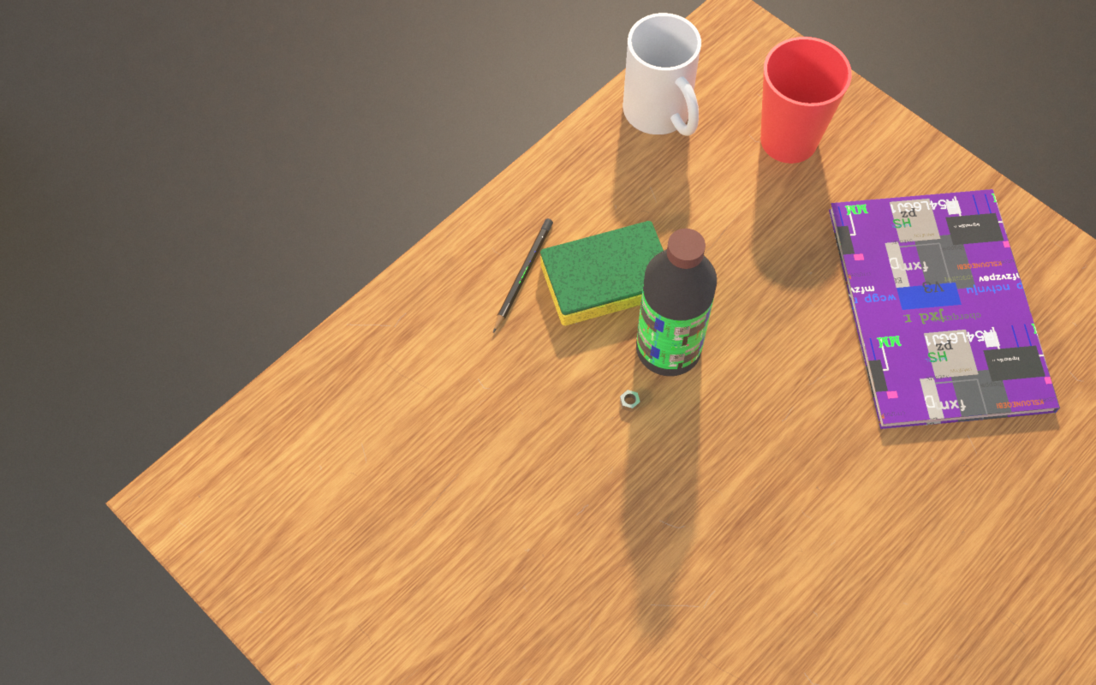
- What's the depth to the sponge near <599, 271>, in inches? Format: JSON
- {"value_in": 47.1}
- Need the closer of the spot at pixel <107, 250> and the pencil near <523, 272> to the camera. Format: JSON
- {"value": "pencil near <523, 272>"}
- Would you say the nut near <629, 406> lies more than 90 in from where the camera is? Format: JSON
- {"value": false}
- What's the depth to the book near <940, 310>, in inches? Format: JSON
- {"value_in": 47.0}
